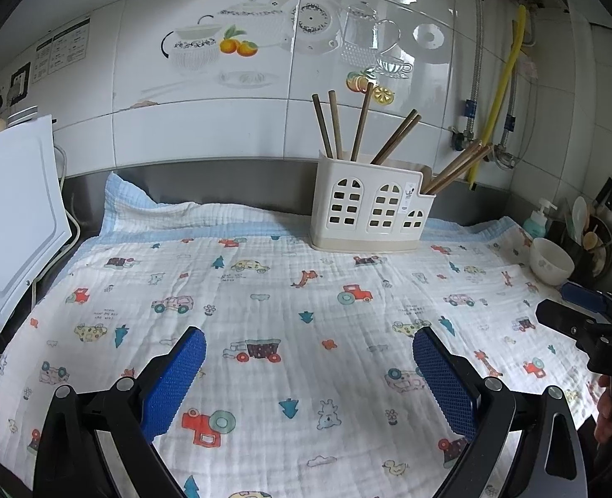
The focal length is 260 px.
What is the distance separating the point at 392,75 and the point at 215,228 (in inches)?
17.19

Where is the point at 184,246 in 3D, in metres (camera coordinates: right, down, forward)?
(-0.190, -0.005, 0.371)

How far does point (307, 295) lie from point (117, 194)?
36.7 centimetres

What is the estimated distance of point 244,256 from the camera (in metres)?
0.364

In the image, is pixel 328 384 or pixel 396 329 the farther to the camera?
pixel 396 329

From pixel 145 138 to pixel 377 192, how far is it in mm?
412

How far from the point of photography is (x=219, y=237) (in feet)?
1.322

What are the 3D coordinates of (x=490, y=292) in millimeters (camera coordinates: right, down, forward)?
(302, 70, 338)

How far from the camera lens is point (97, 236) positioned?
37.2cm

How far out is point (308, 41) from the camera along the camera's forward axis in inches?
13.37

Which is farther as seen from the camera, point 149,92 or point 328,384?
point 149,92

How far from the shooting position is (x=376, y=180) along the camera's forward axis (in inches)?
13.43

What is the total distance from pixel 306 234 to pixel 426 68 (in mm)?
424

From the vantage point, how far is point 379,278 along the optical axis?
34.8cm

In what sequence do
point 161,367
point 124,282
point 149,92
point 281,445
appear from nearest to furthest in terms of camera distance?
point 161,367
point 281,445
point 124,282
point 149,92

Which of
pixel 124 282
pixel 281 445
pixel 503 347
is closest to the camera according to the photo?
pixel 281 445

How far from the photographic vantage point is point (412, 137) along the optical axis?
1.538 feet

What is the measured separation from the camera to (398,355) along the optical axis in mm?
237

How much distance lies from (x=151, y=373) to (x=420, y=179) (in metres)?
0.386

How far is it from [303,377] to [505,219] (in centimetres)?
59.7

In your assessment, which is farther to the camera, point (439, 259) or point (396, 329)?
point (439, 259)

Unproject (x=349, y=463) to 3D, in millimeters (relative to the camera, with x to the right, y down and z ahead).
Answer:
(33, 161, 142)

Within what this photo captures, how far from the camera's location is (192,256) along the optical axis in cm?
35.1
